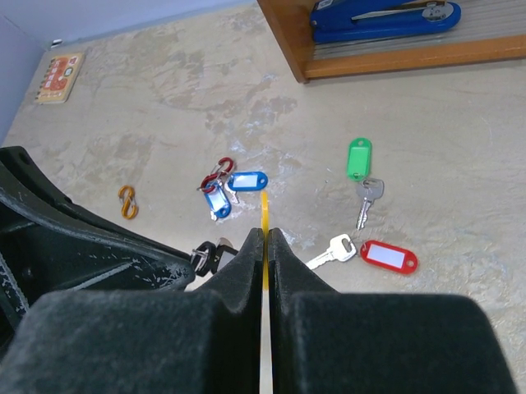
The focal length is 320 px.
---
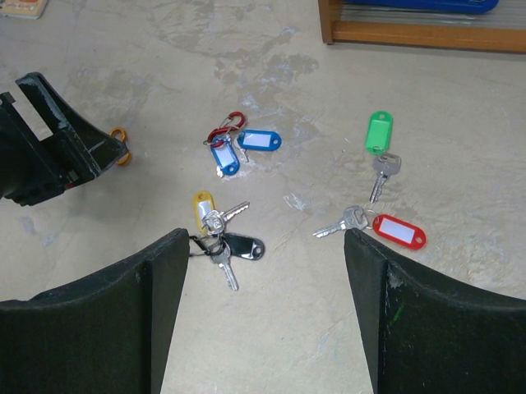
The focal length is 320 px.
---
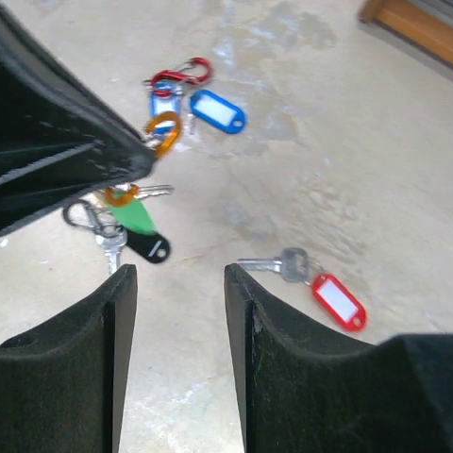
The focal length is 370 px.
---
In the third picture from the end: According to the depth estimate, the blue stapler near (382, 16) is 34.6cm from the camera.
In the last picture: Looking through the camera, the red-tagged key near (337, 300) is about 26.7cm away.
